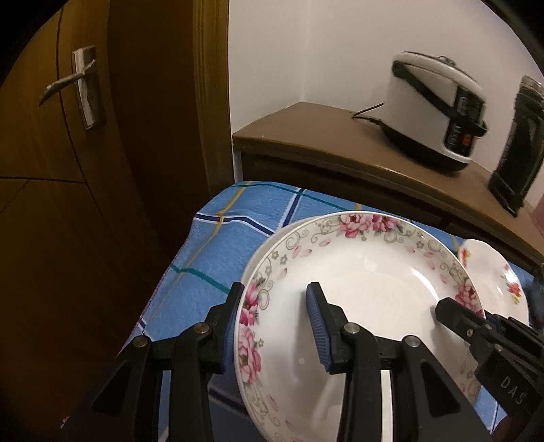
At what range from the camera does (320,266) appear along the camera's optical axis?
0.456 feet

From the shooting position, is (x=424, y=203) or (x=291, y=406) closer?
(x=291, y=406)

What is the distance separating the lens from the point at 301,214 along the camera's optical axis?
0.778ft

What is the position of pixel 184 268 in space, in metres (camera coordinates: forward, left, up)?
(0.194, 0.089, -0.035)

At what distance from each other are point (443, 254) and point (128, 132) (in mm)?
467

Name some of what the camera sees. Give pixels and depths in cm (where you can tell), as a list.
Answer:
- pink-flowered plate [367, 282]: 13.7 cm
- desk [221, 251]: 19.7 cm
- red-flowered plate [493, 272]
- rice cooker [439, 105]

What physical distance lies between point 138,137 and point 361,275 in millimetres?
379

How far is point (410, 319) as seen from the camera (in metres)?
0.117

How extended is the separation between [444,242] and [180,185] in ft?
1.335

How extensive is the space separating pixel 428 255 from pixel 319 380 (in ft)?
0.408

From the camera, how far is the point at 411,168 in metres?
0.267

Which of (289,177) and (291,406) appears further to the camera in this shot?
(289,177)

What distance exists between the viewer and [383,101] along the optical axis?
46.8cm

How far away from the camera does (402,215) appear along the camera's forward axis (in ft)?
0.928

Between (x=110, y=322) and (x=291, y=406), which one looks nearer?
(x=291, y=406)

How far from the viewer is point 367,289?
13.4cm

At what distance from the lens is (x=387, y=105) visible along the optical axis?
29.4cm

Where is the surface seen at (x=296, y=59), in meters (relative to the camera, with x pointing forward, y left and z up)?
(0.410, -0.061, 0.463)
